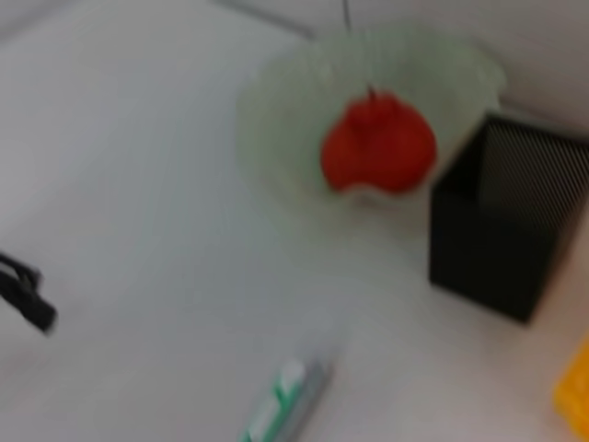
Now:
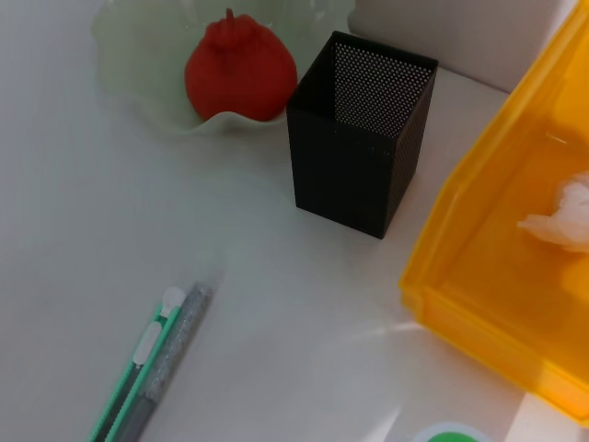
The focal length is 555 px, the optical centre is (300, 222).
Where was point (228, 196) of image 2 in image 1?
[356, 271]
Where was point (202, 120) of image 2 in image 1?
[334, 191]
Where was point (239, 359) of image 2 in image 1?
out of view
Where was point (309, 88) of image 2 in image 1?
[455, 167]
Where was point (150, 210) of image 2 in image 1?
[276, 280]
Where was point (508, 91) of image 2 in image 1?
out of view
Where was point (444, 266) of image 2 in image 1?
out of view
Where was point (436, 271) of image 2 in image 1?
out of view
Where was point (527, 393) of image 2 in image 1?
out of view
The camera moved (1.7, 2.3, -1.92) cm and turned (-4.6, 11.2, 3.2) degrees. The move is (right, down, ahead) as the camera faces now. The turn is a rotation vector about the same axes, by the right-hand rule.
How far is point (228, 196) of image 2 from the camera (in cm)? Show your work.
In image 1: (356, 271)
Lens distortion: small
Without the rotation = (356, 271) rotated by (4.6, -11.2, -3.2) degrees = (249, 226)
Parallax in y = 226 - 196 = 30 px
Pixels from centre = 226 - 222 = 4 px
Depth = (focal length × move down - pixels from centre × move ahead) / parallax = (555 × 2.3 - 4 × (-1.92)) / 30 = (1276.5 - (-7.68)) / 30 = 1284.18 / 30 = 42.8 cm
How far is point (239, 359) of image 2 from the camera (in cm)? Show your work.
In image 1: out of view, so can't triangulate
Depth ≈ 36.2 cm
